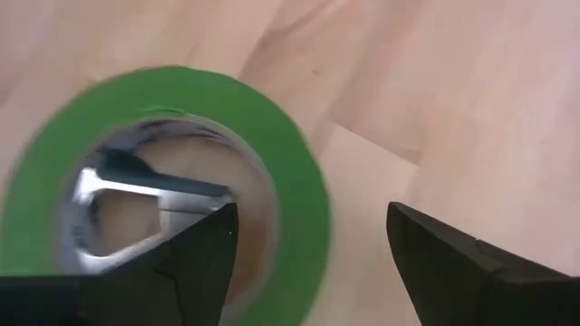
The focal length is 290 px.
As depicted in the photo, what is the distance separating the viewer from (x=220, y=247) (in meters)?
0.082

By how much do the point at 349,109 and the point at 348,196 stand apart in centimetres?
4.1

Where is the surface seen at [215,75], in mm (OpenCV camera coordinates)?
(-27, -34, 110)

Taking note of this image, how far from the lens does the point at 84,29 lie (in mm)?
145

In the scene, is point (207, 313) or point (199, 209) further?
point (199, 209)

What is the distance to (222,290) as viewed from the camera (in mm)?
86

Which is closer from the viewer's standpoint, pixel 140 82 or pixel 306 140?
pixel 140 82

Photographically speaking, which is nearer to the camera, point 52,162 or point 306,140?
point 52,162

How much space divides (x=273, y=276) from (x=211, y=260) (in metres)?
0.031

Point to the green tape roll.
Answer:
(173,172)

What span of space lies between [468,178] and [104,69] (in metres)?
0.180

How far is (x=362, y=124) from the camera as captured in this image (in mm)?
137

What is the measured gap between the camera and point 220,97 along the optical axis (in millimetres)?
108

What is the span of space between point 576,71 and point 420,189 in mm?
99

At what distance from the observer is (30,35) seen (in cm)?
14.5

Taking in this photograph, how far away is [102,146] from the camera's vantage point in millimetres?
107

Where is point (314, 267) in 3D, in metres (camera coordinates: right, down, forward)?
(0.009, 0.035, 0.102)

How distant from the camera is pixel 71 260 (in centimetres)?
10.2
